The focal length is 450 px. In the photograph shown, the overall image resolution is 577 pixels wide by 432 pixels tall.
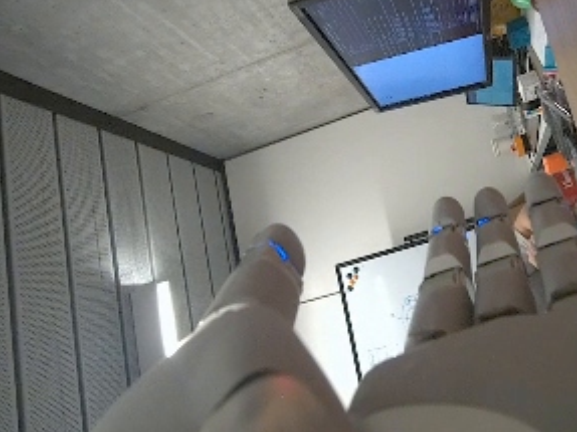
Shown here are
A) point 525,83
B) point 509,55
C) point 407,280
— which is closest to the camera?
point 525,83

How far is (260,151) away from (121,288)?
1108 mm

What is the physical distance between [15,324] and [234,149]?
139.0 cm

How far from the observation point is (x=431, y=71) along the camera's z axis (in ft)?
3.839

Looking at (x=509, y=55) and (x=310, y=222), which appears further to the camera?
(x=310, y=222)

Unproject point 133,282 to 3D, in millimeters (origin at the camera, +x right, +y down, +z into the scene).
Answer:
(-591, 244, 1972)

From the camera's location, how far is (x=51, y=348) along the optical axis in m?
1.623

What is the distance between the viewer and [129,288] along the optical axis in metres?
1.947

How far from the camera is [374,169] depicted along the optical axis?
7.912 ft

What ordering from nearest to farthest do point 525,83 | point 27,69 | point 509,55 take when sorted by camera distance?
point 525,83 → point 509,55 → point 27,69

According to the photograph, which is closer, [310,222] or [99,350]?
[99,350]

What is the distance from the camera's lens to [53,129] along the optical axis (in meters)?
1.845

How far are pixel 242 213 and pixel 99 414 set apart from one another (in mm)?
1235

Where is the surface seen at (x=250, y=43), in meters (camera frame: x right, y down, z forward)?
(-0.128, -0.606, 1.759)

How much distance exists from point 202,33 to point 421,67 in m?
0.858

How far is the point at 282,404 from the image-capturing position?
0.053m

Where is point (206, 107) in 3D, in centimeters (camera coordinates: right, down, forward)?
(-35.2, -45.9, 216.9)

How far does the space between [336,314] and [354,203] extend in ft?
1.818

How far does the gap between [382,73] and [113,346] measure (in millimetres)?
1347

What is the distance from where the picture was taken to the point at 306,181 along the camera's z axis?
256.3 cm

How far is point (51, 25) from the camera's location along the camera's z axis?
1541 millimetres

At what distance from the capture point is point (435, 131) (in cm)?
230.5

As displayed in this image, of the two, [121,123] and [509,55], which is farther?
[121,123]
